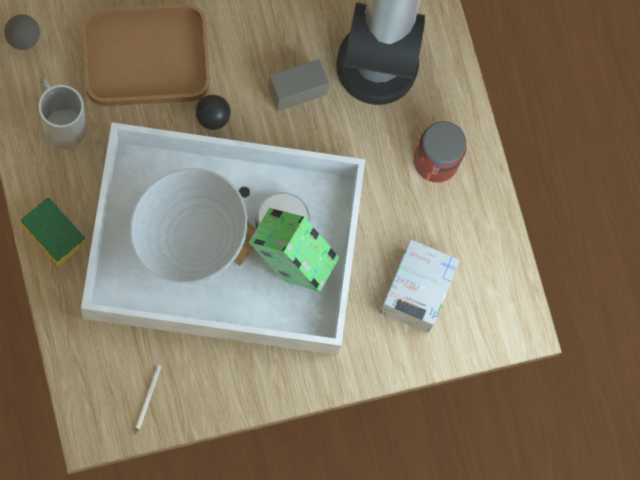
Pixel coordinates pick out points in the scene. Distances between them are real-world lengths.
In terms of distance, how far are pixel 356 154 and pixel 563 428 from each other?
100.4 cm

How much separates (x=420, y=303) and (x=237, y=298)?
0.946ft

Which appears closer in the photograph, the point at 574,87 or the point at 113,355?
the point at 113,355

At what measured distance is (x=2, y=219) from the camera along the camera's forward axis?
12.830 ft

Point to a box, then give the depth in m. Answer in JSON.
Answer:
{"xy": [419, 286], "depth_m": 3.022}

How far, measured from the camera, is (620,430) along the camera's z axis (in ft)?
12.782

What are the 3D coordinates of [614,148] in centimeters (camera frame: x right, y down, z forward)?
(61.1, -19.0, 404.4)

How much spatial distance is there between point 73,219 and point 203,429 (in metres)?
0.392

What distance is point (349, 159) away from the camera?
305.6cm

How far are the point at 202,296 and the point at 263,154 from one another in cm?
24.3

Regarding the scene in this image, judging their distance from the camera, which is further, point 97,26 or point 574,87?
point 574,87

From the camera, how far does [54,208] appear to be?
3.043 meters

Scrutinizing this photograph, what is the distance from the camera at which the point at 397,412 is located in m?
3.872

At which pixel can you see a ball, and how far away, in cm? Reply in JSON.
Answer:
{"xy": [213, 112], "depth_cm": 308.0}

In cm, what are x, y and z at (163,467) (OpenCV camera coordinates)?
(-30.6, 44.4, 381.0)

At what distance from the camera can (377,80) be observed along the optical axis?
3125 millimetres

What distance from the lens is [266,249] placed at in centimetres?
296.3

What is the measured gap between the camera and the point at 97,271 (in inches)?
120.28
